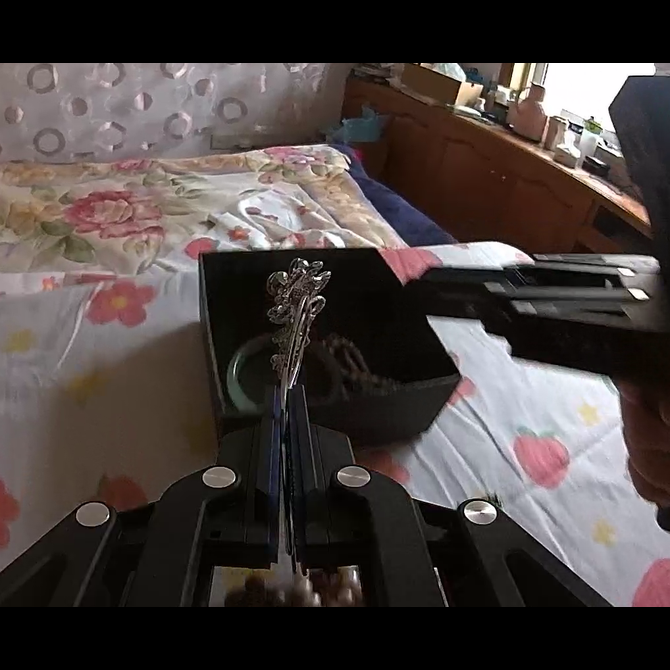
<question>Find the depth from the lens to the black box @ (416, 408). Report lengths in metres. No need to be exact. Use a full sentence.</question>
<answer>Along the camera's viewing axis, the black box @ (416, 408) is 0.22 m out.</answer>
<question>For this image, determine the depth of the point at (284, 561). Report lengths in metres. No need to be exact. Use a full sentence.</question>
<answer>The z-distance from the camera to the point at (284, 561) is 0.18 m.</answer>
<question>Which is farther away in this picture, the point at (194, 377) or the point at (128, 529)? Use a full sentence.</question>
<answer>When the point at (194, 377) and the point at (128, 529) are compared by camera distance, the farther is the point at (194, 377).</answer>
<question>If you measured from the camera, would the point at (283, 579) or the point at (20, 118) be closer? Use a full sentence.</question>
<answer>In the depth comparison of the point at (283, 579) and the point at (20, 118), the closer one is the point at (283, 579).</answer>
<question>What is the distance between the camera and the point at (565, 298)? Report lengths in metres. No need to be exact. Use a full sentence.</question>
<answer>The point at (565, 298) is at a depth of 0.13 m.</answer>
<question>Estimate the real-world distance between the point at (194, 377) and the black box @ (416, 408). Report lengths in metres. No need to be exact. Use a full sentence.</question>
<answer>The vector from the point at (194, 377) to the black box @ (416, 408) has a length of 0.14 m.</answer>
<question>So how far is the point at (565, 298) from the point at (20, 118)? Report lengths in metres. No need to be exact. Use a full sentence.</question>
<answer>Measured in 3D, the distance from the point at (565, 298) to the point at (20, 118) is 2.07 m.</answer>
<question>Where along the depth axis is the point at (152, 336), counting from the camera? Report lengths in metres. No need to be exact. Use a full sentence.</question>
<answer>From where the picture was taken, the point at (152, 336) is about 0.26 m away.</answer>
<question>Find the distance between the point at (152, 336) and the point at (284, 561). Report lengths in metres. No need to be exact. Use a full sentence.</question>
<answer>The actual distance between the point at (152, 336) and the point at (284, 561) is close to 0.17 m.</answer>
